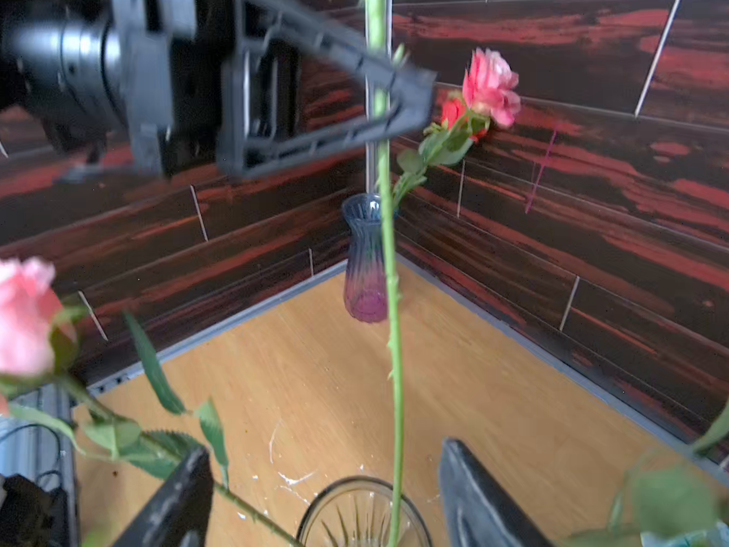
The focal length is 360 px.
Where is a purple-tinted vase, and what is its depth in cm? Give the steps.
Position in the image: (356, 215)
Opposite edges: (363, 194), (366, 321)
Size in the image = sqrt((366 - 363)^2 + (321 - 194)^2) = 127 px
Physical size: about 23.5 cm
Distance from the camera = focal length * physical size / size in the image = 360 * 23.5 / 127 = 66.6 cm
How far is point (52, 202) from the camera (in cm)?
55.4
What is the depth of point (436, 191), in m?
0.735
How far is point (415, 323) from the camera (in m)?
0.716
